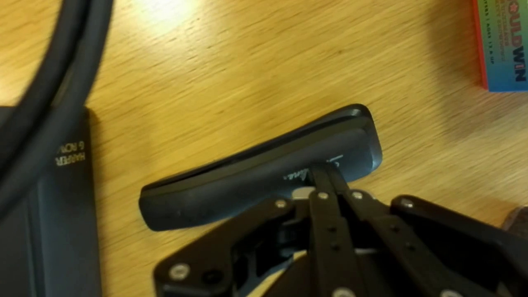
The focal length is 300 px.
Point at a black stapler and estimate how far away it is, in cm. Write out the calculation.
Position in the image: (248, 181)
Endpoints: (146, 224), (376, 132)
Apparent span = √((376 − 146)² + (224 − 132)²) = 248 px
Real span ≈ 15.4 cm
Depth = focal length × real span ÷ apparent span = 300 × 15.4 ÷ 248 = 18.6 cm
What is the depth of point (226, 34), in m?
0.21
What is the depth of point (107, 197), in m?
0.22
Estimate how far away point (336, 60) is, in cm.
21.4
